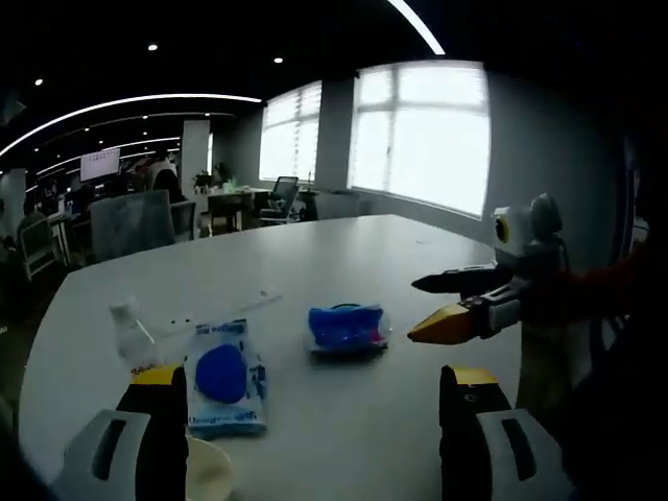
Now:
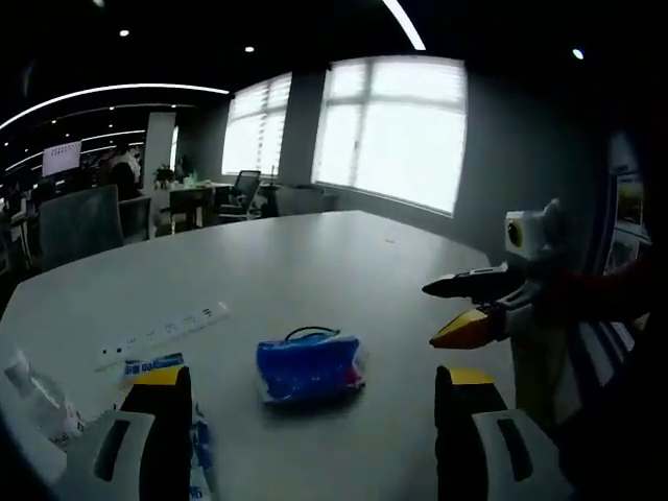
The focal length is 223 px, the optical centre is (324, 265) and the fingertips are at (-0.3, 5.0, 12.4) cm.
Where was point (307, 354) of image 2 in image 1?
[345, 317]
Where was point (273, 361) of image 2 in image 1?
[321, 320]
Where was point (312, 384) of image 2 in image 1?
[347, 339]
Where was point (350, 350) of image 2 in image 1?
[375, 316]
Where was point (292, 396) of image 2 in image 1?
[333, 347]
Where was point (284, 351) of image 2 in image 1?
[329, 313]
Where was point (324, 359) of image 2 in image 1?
[357, 322]
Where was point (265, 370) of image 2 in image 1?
[314, 326]
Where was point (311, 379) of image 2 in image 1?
[347, 336]
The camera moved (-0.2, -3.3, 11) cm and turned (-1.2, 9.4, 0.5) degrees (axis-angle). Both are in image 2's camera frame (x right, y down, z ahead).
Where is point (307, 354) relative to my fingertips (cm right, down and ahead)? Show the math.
Match in image 1: (345, 317)
Lens distortion: too large to triangulate
Depth ≈ 26.7 cm
Right of the camera ≈ -2.1 cm
Down from the camera ≈ 11.3 cm
Offset = (right, down, depth) − fingertips = (-2.1, 11.3, 26.7) − (-0.3, 5.0, 12.4) = (-1.8, 6.3, 14.3) cm
Between the fingers? no
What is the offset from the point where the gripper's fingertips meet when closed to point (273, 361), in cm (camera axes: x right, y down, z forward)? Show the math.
Match in image 1: (321, 320)
Lens distortion: too large to triangulate
Depth ≈ 25.8 cm
Right of the camera ≈ -6.4 cm
Down from the camera ≈ 12.1 cm
Offset = (right, down, depth) − fingertips = (-6.4, 12.1, 25.8) − (-0.3, 5.0, 12.4) = (-6.1, 7.1, 13.4) cm
Between the fingers? no
